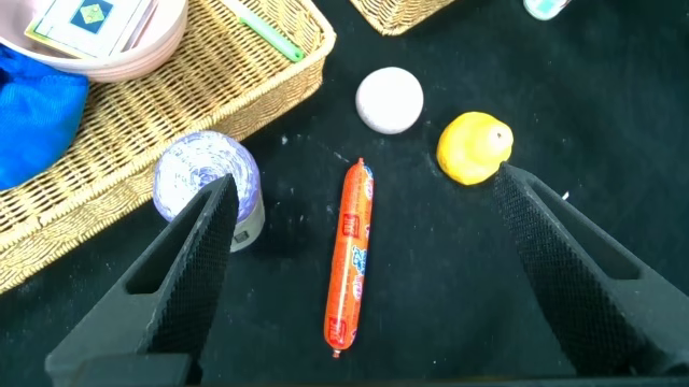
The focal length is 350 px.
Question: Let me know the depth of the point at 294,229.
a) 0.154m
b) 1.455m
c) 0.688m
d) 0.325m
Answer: d

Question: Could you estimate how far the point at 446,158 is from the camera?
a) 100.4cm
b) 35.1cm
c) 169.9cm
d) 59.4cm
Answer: b

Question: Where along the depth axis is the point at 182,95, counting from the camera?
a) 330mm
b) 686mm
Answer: a

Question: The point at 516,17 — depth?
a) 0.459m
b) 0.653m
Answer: a

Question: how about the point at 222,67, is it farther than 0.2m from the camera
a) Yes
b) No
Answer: a

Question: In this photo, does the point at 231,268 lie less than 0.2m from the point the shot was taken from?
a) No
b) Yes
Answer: a

